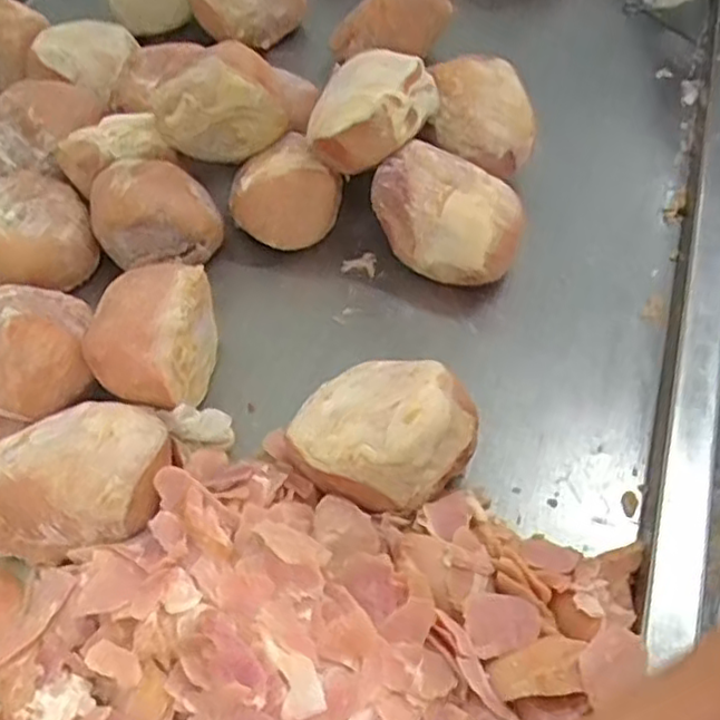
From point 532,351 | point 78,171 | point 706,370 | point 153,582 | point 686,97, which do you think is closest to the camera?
point 153,582

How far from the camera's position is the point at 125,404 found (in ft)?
2.03

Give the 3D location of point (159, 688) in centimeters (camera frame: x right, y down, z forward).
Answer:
(-13.5, 22.2, 50.1)

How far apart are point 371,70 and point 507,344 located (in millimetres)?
298

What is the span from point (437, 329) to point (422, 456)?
0.656ft

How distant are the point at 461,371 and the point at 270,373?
18.7 centimetres

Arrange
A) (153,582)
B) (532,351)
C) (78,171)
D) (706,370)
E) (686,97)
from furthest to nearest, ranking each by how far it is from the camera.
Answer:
(686,97), (78,171), (532,351), (706,370), (153,582)

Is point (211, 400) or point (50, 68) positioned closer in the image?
point (211, 400)

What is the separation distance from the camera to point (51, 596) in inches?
22.35

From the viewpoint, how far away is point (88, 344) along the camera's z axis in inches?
24.66

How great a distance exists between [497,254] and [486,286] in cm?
3.6

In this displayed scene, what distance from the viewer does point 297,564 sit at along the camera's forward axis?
1.731 ft

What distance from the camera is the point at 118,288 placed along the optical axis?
0.66 meters

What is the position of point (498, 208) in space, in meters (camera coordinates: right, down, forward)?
(0.131, -0.142, 0.700)

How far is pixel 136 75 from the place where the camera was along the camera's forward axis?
2.986 feet

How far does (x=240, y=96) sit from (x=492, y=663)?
1.873ft

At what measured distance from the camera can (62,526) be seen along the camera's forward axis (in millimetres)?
564

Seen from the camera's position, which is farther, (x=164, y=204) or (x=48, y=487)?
(x=164, y=204)

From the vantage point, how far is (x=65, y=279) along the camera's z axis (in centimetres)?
77.4

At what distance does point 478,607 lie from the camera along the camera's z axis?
516 millimetres

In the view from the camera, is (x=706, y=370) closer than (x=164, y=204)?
Yes

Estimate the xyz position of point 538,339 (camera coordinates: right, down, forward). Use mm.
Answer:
(172, -20, 712)

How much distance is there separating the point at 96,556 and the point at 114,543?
16mm
